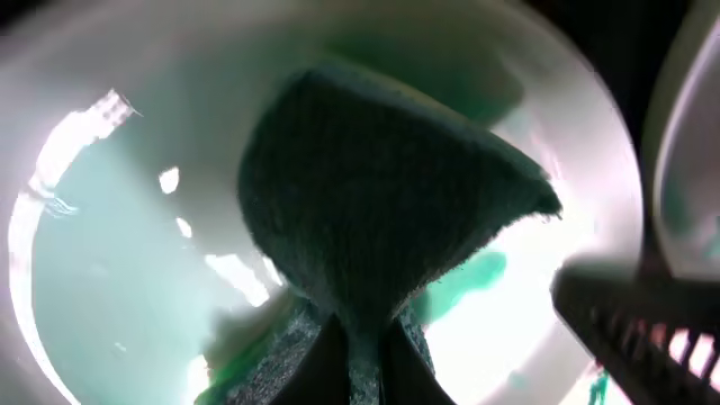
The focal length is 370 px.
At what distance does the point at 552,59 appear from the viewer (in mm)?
99

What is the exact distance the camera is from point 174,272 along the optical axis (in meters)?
0.101

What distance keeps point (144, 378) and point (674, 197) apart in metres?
0.189

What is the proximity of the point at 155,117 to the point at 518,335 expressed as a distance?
5.65 inches

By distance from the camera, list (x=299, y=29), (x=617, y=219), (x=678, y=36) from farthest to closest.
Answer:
(x=617, y=219) → (x=678, y=36) → (x=299, y=29)

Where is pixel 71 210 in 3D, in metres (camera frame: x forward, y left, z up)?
(0.090, 0.072, -0.002)

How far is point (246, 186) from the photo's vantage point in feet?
0.305

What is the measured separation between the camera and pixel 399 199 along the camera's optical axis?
8.5 cm

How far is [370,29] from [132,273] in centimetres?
9.0

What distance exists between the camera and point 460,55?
9.3 cm

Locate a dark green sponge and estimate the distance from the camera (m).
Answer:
(371,192), 0.086 m

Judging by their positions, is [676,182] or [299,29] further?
[676,182]

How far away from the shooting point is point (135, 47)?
79 millimetres

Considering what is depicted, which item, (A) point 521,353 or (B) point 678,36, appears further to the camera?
(A) point 521,353

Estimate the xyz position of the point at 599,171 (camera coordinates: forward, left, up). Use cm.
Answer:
(11.7, -7.6, 1.0)

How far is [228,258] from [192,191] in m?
0.021

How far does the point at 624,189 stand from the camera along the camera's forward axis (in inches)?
4.84

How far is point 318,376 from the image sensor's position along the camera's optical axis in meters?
0.062
